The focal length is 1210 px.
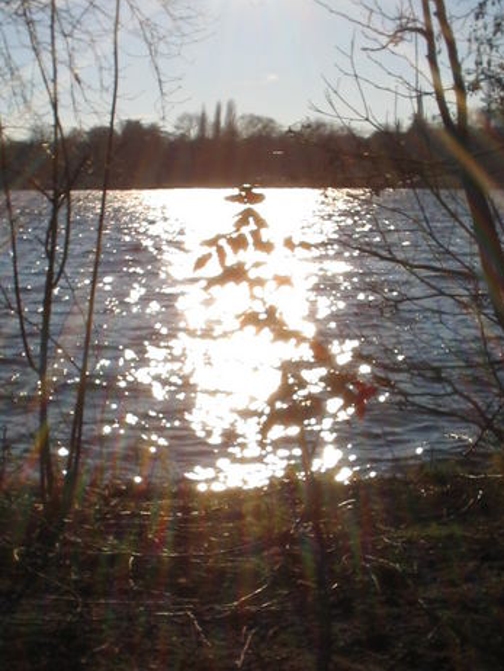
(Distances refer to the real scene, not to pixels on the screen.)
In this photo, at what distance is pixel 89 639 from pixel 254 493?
3.81m

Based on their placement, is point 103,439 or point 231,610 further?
point 103,439

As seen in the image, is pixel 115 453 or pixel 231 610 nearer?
pixel 231 610

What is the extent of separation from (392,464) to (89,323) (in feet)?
18.1

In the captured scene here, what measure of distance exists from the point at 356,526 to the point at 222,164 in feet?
14.7

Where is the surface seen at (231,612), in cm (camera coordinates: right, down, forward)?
(-8, 115, 499)

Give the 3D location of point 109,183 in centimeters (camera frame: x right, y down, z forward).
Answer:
(-81, -87, 692)

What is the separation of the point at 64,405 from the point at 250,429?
2356 millimetres

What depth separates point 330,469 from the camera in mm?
11369

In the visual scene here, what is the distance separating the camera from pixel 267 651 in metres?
4.54

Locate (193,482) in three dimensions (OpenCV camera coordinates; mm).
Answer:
(-542, 1376, 11223)

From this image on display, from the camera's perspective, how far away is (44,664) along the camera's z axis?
4284 millimetres

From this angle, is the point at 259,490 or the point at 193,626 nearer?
the point at 193,626

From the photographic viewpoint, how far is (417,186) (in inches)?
282

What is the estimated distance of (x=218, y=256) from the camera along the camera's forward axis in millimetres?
6166

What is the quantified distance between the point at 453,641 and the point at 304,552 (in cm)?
145

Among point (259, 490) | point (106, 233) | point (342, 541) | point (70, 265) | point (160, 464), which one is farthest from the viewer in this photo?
point (106, 233)

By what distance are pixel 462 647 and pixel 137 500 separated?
388 centimetres

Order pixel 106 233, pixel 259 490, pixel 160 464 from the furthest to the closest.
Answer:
pixel 106 233 > pixel 160 464 > pixel 259 490

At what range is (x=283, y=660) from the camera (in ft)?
14.5

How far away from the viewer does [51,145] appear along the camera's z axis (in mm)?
6639

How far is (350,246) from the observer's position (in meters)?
7.22

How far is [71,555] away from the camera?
5795mm
